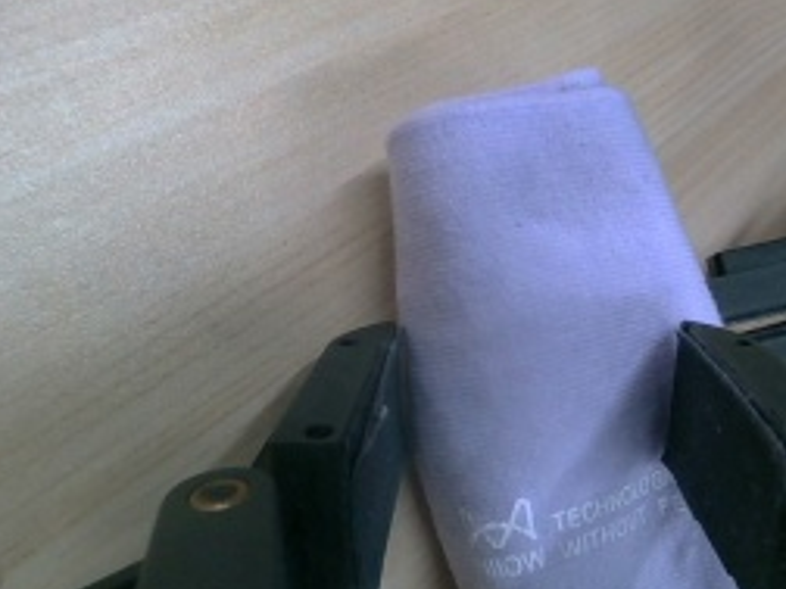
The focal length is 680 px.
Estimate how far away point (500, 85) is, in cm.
12.9
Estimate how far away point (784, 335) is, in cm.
12.7
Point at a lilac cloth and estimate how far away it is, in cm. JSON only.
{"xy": [550, 278], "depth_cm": 9.0}
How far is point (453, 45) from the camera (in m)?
0.123
